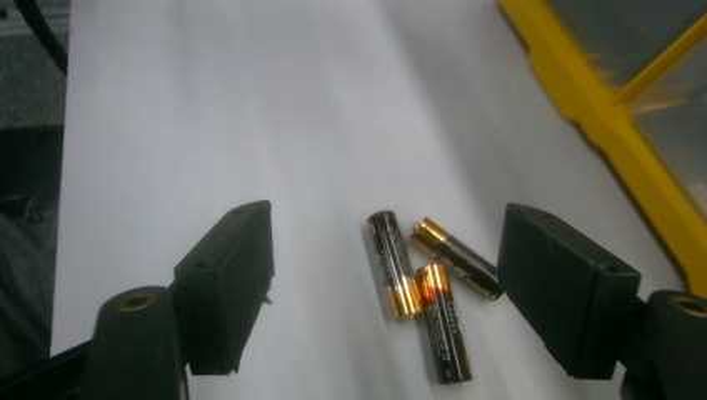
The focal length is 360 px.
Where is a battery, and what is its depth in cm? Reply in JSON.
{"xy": [394, 262], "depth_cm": 16.1}
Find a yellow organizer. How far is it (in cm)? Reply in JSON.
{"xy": [607, 105], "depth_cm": 20.9}
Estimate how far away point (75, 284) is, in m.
0.148
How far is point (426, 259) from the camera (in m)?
0.175
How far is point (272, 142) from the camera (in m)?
0.192
